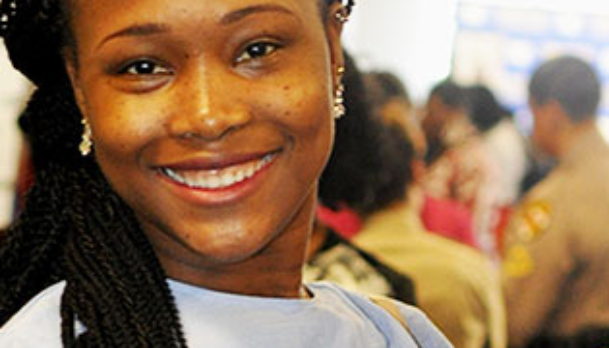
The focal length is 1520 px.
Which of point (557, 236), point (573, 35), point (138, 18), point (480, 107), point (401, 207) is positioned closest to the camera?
point (138, 18)

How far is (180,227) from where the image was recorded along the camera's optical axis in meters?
1.26

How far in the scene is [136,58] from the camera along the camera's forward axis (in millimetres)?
1216

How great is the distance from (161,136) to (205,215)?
0.27 feet

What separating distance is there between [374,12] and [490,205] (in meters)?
9.25

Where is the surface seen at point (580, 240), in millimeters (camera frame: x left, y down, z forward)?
(-811, 196, 4414)

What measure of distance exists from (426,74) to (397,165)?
13.4 meters

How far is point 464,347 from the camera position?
3.48 m

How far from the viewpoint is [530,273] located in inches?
174

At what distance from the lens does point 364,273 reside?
9.39 feet

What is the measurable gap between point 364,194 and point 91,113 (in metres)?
2.11

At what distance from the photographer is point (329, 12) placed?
1.35 metres

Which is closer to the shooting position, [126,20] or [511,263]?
[126,20]

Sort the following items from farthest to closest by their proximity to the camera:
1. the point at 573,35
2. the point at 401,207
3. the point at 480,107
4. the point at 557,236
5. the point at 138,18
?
the point at 573,35 > the point at 480,107 > the point at 557,236 > the point at 401,207 > the point at 138,18

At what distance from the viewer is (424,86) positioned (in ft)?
55.6

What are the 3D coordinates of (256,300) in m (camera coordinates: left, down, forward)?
(0.04, 0.11, 1.31)

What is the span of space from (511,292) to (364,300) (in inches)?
120

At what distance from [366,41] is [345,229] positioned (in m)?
13.0

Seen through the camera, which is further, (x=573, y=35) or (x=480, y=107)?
(x=573, y=35)

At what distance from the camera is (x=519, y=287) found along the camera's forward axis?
4.42 metres

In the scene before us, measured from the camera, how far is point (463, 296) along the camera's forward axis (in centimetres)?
352

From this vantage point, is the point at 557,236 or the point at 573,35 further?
the point at 573,35

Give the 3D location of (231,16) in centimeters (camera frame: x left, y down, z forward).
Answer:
(6, -12, 121)
